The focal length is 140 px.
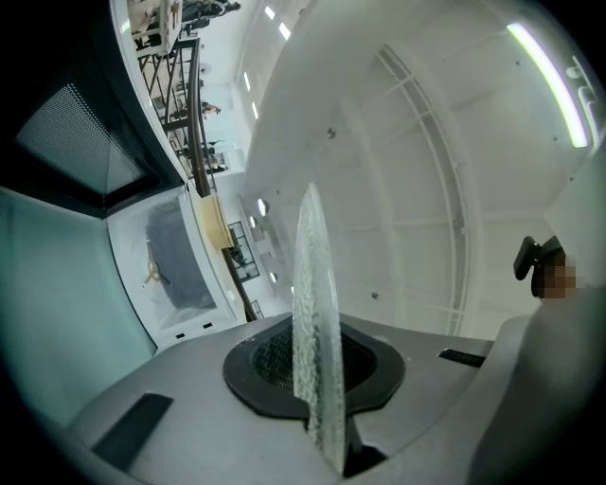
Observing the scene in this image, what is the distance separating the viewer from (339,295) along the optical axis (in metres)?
4.044

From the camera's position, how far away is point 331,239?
3577 millimetres

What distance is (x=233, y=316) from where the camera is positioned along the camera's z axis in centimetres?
29.7
